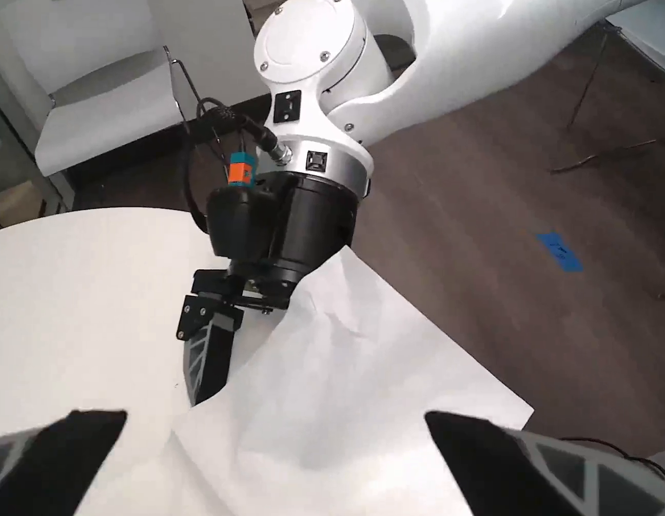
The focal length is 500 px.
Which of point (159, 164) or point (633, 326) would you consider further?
point (159, 164)

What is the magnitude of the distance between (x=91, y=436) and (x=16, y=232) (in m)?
0.557

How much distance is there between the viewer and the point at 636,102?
1.710 meters

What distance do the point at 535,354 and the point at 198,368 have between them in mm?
983

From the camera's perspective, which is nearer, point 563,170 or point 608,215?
point 608,215

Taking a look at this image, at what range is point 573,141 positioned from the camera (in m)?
1.618

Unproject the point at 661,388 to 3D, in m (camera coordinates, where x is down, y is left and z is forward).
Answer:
(0.266, -0.698, 1.016)

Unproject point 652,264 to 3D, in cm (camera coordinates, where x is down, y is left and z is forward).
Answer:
(0.9, -80.6, 124.1)

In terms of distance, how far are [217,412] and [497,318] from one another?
100.9cm

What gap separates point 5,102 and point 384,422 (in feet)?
6.402

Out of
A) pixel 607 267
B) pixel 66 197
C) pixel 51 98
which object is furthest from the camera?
pixel 66 197

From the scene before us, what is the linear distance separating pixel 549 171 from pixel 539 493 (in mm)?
1628

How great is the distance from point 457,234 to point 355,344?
118.8 cm

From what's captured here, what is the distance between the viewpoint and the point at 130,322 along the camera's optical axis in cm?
40.3

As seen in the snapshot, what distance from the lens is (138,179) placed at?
191.9 cm

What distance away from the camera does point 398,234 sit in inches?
57.94

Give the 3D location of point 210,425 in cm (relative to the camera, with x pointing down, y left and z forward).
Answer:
(11.0, 7.9, 31.8)

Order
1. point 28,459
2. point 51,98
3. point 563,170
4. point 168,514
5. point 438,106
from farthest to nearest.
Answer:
point 51,98
point 563,170
point 438,106
point 168,514
point 28,459

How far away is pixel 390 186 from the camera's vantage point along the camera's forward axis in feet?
5.346

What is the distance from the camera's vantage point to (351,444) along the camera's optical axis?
11.43 inches

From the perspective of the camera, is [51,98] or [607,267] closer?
[607,267]

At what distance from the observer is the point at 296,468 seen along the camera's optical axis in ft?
0.949

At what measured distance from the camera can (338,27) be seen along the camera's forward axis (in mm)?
309
